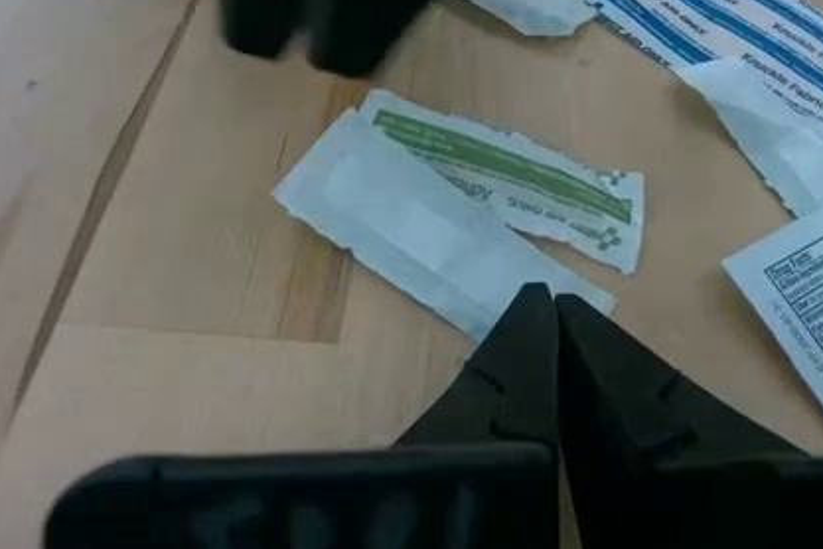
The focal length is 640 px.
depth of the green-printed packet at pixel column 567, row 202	4.9 in
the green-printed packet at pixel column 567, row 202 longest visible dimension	2.4 in
